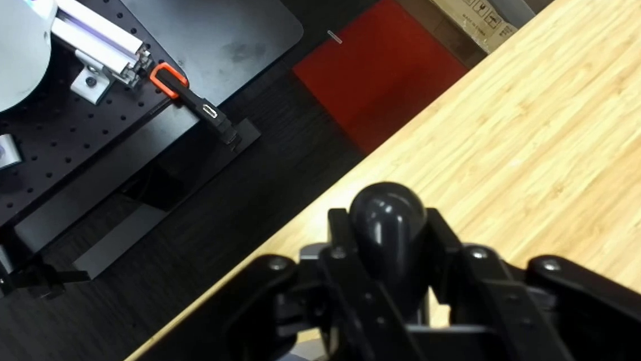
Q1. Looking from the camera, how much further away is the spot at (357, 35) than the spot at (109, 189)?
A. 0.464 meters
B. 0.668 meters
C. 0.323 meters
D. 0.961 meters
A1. D.

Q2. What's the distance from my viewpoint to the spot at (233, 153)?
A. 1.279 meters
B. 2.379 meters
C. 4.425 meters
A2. A.

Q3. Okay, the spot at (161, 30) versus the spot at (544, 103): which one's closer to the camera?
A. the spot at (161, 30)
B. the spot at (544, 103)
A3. B.

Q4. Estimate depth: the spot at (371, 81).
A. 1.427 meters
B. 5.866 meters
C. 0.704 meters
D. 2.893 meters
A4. A.

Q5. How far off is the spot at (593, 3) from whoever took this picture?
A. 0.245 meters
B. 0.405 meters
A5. B.

